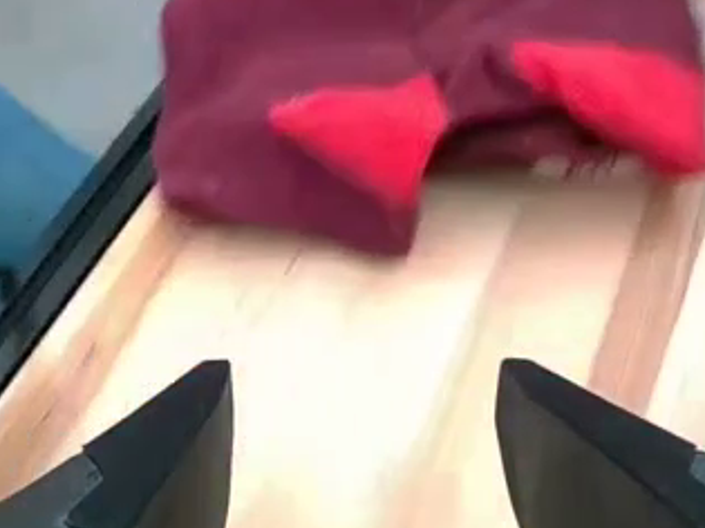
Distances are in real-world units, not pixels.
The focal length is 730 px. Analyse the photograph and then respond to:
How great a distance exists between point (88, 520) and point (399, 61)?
152 mm

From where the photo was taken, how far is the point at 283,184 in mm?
182

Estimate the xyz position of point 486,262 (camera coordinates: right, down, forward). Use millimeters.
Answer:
(33, 0, 185)

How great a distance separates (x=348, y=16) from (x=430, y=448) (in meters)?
0.121

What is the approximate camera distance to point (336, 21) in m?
0.206

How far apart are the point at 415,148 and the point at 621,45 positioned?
59mm

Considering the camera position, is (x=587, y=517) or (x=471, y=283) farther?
(x=471, y=283)

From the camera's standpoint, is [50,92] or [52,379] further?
[50,92]

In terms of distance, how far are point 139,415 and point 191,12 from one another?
16.7cm

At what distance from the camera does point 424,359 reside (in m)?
0.173

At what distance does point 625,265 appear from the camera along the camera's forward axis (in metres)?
0.181

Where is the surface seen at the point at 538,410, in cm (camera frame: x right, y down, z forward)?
(2.2, 1.8, 8.9)

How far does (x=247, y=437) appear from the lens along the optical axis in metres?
0.167

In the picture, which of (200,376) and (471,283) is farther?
(471,283)

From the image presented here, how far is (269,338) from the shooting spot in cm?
18.0

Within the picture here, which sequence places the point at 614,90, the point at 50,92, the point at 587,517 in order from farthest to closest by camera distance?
the point at 50,92 → the point at 614,90 → the point at 587,517

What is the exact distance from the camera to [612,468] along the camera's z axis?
73 mm

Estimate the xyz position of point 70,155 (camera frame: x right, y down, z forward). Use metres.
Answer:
(-0.237, -0.091, 0.593)

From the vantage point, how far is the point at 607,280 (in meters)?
0.180

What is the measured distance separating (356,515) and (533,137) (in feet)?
0.321

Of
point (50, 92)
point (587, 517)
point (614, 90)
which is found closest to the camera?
point (587, 517)

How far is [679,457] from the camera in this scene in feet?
0.246

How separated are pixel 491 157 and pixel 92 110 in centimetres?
132.7
